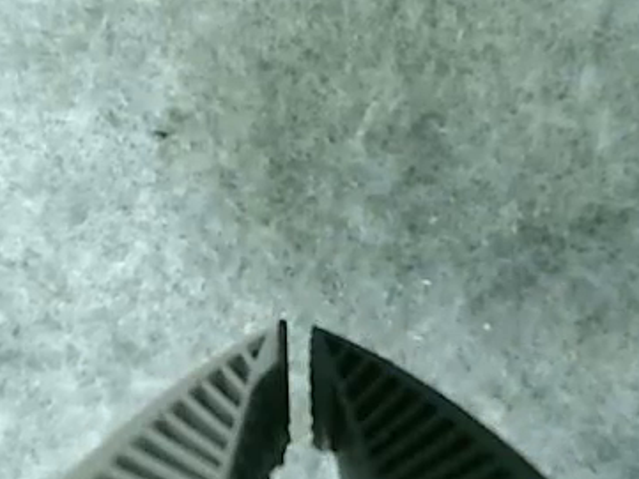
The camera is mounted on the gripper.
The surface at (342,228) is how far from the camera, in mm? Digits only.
127
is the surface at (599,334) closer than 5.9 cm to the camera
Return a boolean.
False
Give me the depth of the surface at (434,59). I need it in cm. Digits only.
11.9
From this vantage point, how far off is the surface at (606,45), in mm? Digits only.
114
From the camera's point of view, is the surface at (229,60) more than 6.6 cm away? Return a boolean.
True
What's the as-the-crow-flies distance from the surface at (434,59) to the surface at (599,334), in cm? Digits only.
4.9
